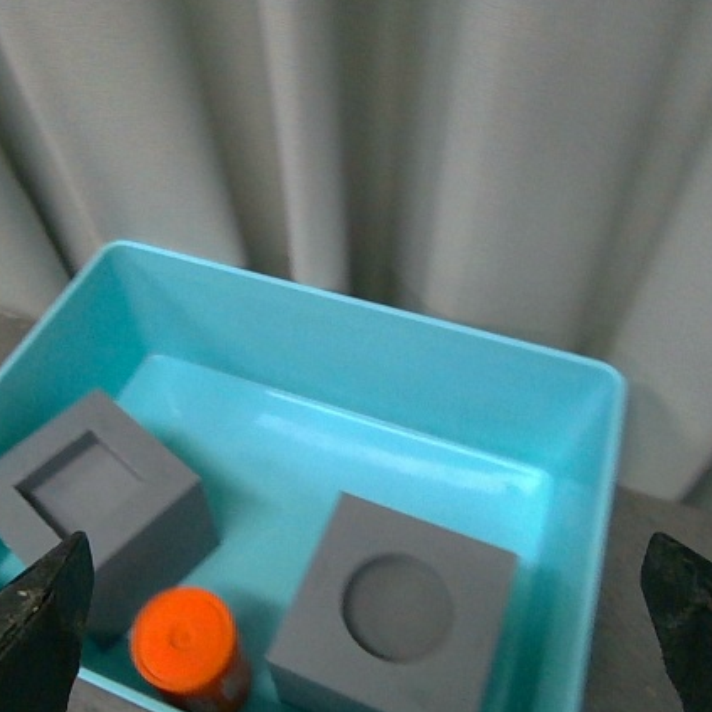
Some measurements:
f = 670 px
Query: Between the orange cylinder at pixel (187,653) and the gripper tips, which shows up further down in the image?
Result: The orange cylinder at pixel (187,653).
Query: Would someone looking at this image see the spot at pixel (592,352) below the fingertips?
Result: No.
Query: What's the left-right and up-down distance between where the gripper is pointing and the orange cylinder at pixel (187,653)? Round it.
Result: Left: 0.06 m and down: 0.17 m.
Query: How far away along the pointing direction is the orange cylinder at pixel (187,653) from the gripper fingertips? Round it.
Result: About 0.12 m.
